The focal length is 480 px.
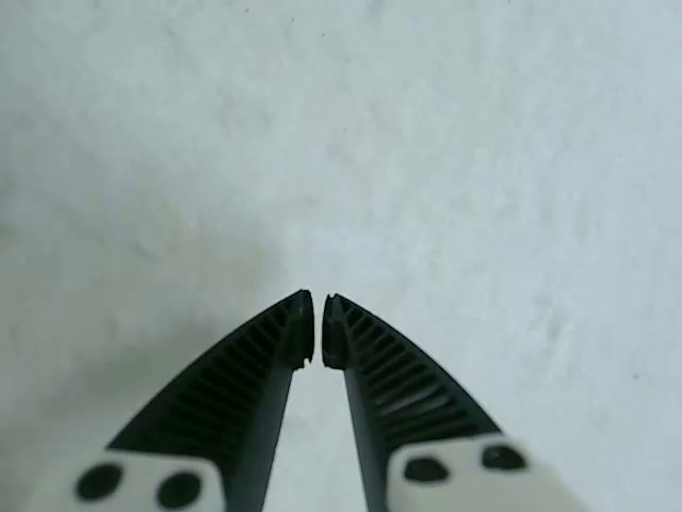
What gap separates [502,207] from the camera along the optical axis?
19.5cm

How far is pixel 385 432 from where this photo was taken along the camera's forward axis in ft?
0.284

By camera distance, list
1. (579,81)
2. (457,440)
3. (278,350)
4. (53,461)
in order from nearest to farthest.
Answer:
1. (457,440)
2. (278,350)
3. (53,461)
4. (579,81)

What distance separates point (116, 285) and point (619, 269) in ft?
0.686

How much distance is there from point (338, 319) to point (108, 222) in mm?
72

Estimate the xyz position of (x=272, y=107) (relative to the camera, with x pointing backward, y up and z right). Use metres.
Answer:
(-0.159, 0.046, -0.020)

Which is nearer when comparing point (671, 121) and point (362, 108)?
point (362, 108)

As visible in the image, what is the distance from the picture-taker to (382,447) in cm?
8.4

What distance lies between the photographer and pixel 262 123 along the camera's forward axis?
0.157 m

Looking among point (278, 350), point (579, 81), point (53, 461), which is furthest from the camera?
point (579, 81)

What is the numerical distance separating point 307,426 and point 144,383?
0.053m

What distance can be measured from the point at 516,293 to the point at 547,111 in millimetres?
79

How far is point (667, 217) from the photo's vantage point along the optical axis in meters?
0.236

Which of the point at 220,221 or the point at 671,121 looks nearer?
the point at 220,221

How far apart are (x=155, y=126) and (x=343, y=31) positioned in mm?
74

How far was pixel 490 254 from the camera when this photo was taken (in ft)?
0.629

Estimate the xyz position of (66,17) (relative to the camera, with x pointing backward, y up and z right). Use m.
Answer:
(-0.137, 0.065, -0.076)

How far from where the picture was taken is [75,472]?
0.242 ft

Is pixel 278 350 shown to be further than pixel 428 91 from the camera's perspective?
No

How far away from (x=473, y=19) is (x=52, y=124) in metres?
0.156

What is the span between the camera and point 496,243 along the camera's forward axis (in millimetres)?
193

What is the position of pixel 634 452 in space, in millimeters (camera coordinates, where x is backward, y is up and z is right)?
(-221, -93, 137)

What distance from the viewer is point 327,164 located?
165 mm
